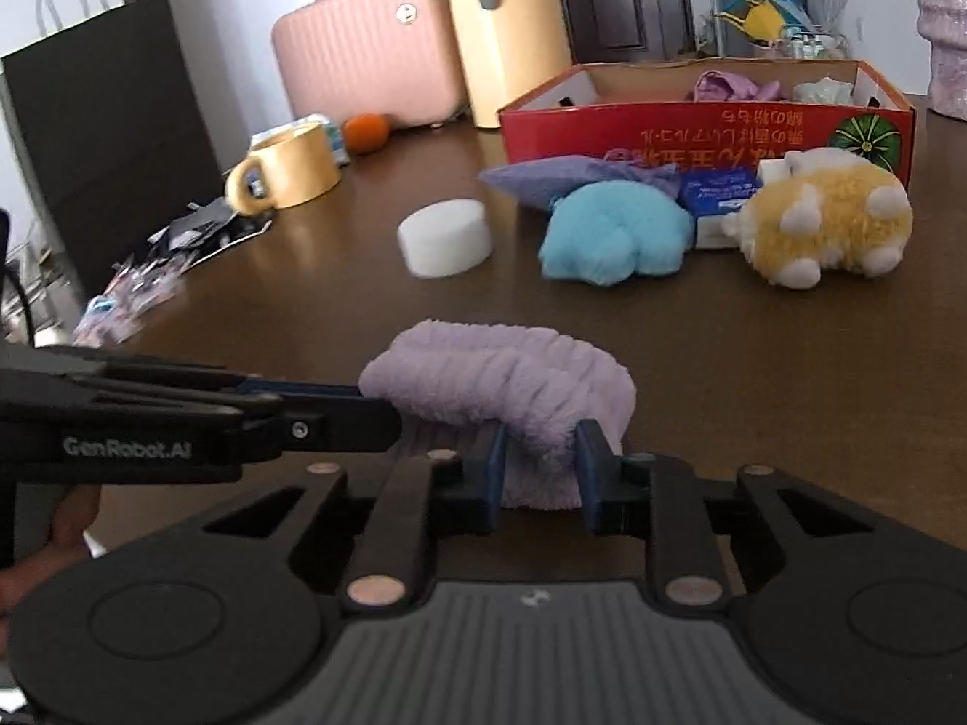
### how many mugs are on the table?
Just one

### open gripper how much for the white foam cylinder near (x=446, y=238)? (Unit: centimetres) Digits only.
6.2

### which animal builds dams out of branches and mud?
Beavers build dams out of branches and mud.

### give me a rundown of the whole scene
A gripper is closing on a folded lilac cloth on a dark brown table, with a second gripper reaching in from the left. Behind the cloth are a white round object, a fluffy light blue item, a yellow and white plush and a red cardboard box. Further back on the left are a yellow mug, something round and orange, and a pink case.

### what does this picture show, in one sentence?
Two grippers are handling a soft lilac cloth on a brown table with plush items and a red box behind it.

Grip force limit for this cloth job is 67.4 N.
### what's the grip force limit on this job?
The grip force limit is 67.4 N.

